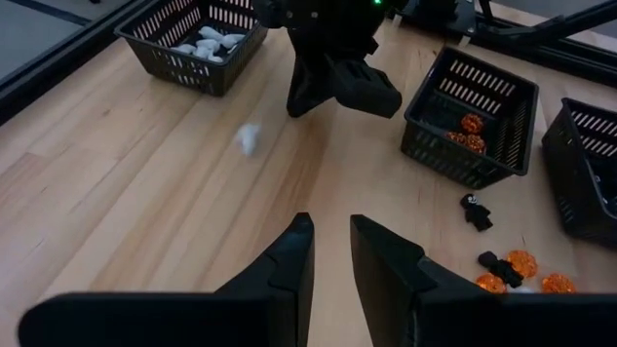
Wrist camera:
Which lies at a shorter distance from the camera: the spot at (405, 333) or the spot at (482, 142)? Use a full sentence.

For the spot at (405, 333) versus the spot at (482, 142), closer to the camera is the spot at (405, 333).

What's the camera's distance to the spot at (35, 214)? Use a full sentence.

The distance from the camera to the spot at (35, 214) is 23.5 cm.

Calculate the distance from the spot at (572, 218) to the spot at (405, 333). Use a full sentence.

A string stretched from the spot at (572, 218) to the spot at (405, 333) would measure 31.6 cm.

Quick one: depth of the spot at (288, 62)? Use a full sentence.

The camera is separated from the spot at (288, 62) by 38.9 cm.

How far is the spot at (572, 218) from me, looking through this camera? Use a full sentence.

The camera is separated from the spot at (572, 218) by 28.6 cm.

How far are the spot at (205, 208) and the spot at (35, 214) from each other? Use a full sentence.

The straight-line distance between the spot at (205, 208) and the spot at (35, 214) is 12.2 cm.

